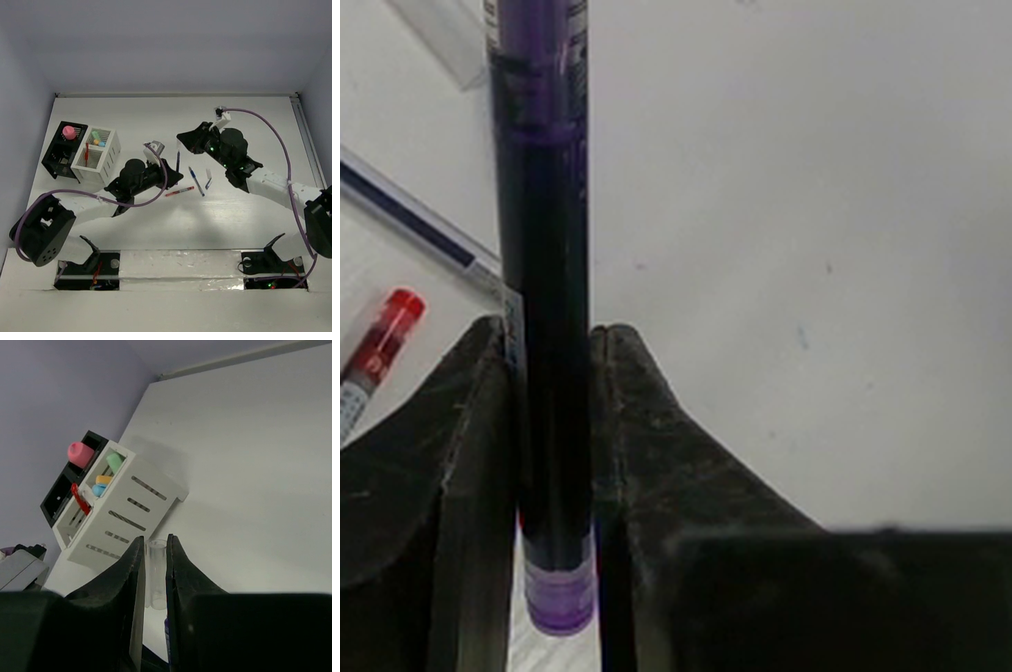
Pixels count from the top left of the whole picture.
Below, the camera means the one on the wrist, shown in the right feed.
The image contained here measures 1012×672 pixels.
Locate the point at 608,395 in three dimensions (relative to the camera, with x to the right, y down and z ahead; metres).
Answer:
(-0.007, 0.006, 0.113)

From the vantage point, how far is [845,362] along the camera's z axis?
36.5 cm

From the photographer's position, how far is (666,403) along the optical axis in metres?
0.111

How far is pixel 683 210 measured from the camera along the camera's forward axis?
0.337 metres

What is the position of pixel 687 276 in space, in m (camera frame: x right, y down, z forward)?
(0.003, -0.019, 0.331)

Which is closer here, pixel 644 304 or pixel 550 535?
pixel 550 535

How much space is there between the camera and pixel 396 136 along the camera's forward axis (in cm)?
27.9

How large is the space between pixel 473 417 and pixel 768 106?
28.7 centimetres

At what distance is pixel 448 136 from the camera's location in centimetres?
28.9

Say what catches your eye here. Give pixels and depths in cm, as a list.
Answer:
- purple pen [539, 100]: 10.1 cm

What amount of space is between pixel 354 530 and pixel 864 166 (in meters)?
0.343

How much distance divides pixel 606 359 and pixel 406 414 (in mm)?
27

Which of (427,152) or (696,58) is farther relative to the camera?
(696,58)

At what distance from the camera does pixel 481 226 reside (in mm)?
290

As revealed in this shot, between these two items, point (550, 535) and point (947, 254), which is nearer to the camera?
point (550, 535)

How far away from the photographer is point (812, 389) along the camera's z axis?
35.2 centimetres

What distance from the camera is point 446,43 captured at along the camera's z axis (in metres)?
0.296
